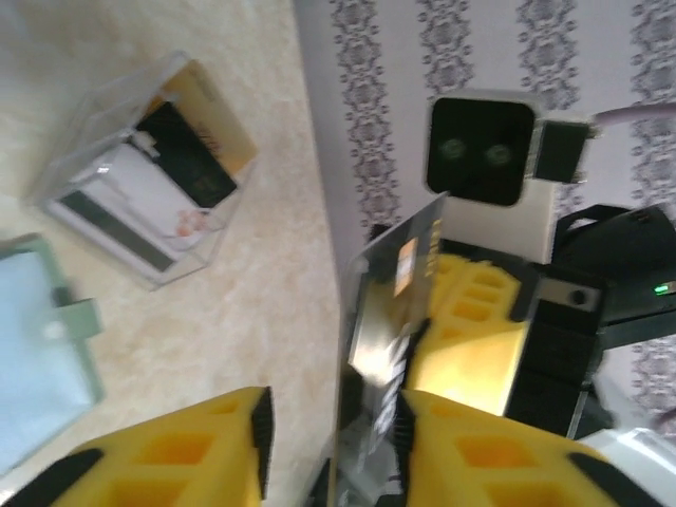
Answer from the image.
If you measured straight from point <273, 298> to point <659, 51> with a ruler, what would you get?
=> Approx. 585 mm.
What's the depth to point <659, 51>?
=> Approx. 532 mm.
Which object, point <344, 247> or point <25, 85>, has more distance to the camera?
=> Point <344, 247>.
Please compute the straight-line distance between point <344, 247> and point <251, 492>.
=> Approx. 656 mm.
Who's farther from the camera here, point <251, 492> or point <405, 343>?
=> Point <405, 343>.
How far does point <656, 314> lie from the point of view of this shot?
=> Approx. 220 mm.
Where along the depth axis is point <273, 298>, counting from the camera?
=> Approx. 476 mm.
